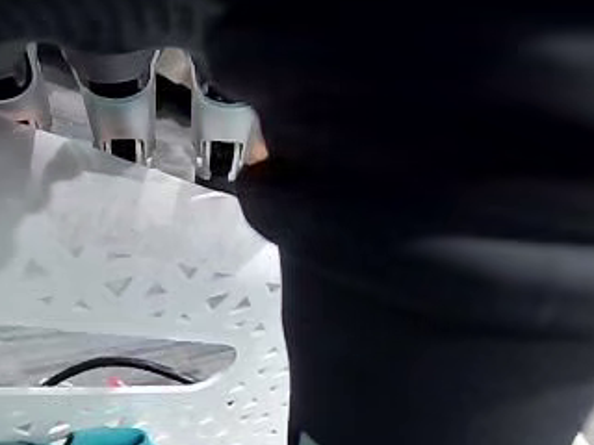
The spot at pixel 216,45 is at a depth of six centimetres.
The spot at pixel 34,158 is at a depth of ten centimetres.
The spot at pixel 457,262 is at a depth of five centimetres.
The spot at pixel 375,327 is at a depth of five centimetres.
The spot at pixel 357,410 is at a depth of five centimetres.
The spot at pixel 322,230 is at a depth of five centimetres.
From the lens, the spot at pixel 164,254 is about fourteen centimetres away.
